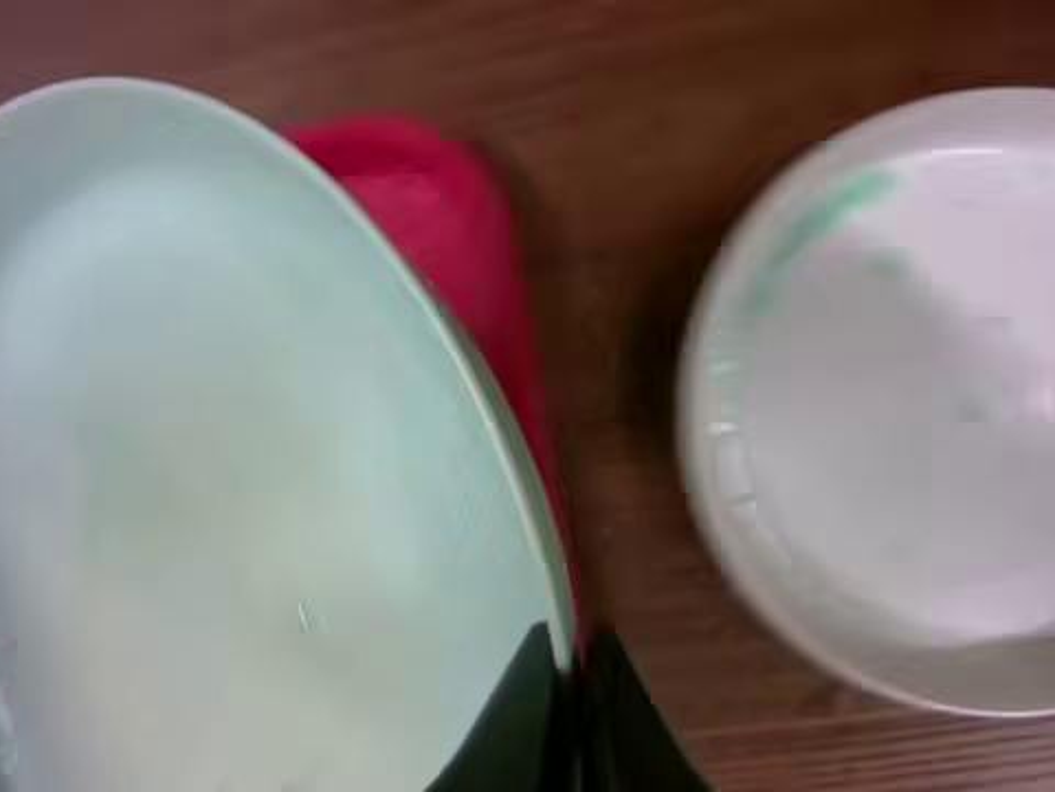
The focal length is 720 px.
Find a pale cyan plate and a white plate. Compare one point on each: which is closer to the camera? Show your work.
Pale cyan plate: at (207, 441), depth ≈ 13.3 cm
White plate: at (976, 397), depth ≈ 22.9 cm
Comparison: 13.3 < 22.9
Answer: pale cyan plate
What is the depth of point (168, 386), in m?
0.136
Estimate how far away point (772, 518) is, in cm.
23.4
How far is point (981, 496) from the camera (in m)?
0.230
